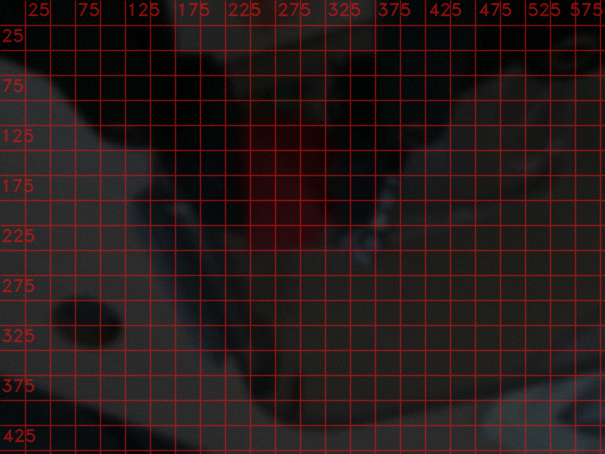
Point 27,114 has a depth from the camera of 248 mm.
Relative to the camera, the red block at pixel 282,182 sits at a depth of 101 mm.
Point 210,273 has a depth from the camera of 151 mm.
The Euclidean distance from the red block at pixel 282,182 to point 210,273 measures 64 mm.
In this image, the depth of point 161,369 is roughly 346 mm.
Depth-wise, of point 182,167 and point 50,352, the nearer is point 182,167.
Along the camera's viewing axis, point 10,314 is 315 mm out.
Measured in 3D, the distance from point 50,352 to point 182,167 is 330 mm.
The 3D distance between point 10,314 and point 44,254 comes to 64 mm.
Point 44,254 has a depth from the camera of 292 mm.
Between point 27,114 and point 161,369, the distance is 213 mm.
